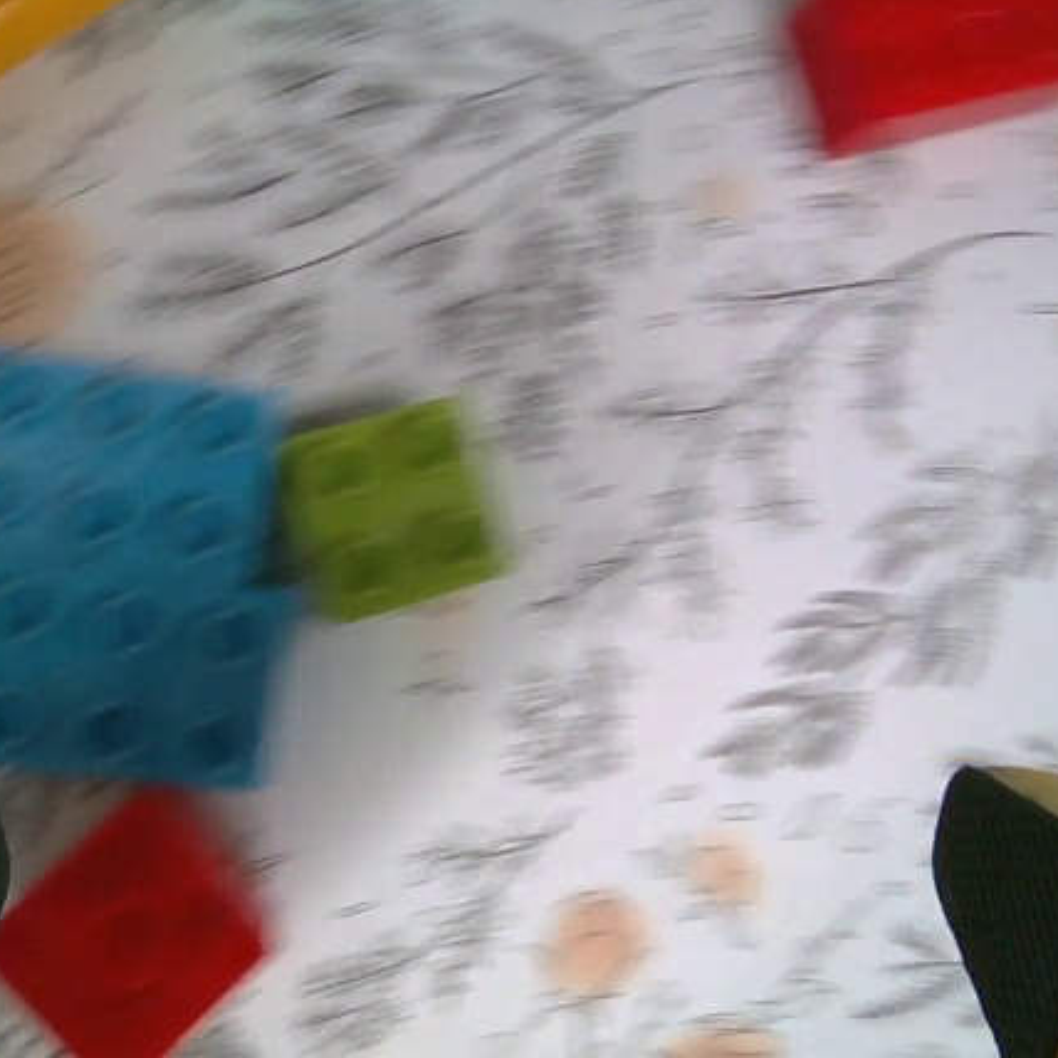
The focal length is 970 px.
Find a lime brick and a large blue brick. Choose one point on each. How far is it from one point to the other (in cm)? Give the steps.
Lime brick: pixel (386, 512), depth ≈ 15.7 cm
Large blue brick: pixel (70, 463), depth ≈ 15.0 cm
Offset in the image plane ≈ 5.0 cm
Depth offset = 15.7 - 15.0 = 0.7 cm
Distance = sqrt(offset in the image plane^2 + depth offset^2) = sqrt(5.0^2 + 0.7^2) = 5.0 cm
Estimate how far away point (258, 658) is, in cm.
15.0
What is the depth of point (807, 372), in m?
0.195
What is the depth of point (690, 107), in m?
0.198
